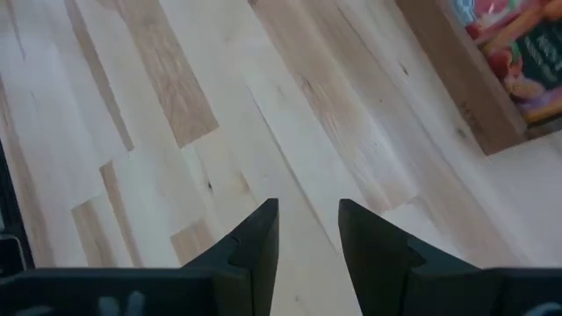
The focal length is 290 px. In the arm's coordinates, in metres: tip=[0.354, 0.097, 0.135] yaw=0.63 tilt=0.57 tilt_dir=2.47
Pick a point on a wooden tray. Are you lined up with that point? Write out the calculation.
Wooden tray: at (500, 128)
Where the gripper would land: (322, 212)
Gap right in the picture ~ 0.139 m
Gap up in the picture ~ 0.063 m
Picture right, in the arm's axes = (cos(yaw), sin(yaw)) = (cos(0.63), sin(0.63)) = (0.808, 0.589)
Picture up, in the arm's axes = (-sin(yaw), cos(yaw)) = (-0.589, 0.808)
Move = gap right * picture right + gap up * picture up = 0.139 * (0.808, 0.589) + 0.063 * (-0.589, 0.808) = (0.075, 0.133) m
Target = tip + move = (0.354, 0.097) + (0.075, 0.133) = (0.429, 0.230) m
Length of the move = sqrt(0.075**2 + 0.133**2) = 0.153 m
Lined up (within 0.02 m)? 0.153 >= 0.02, so no
